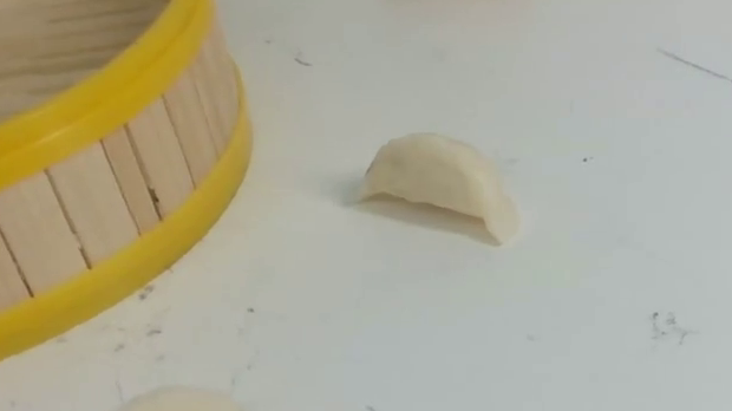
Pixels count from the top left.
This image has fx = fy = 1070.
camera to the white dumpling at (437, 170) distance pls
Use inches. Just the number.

13.9

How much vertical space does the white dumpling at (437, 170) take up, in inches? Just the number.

1.0

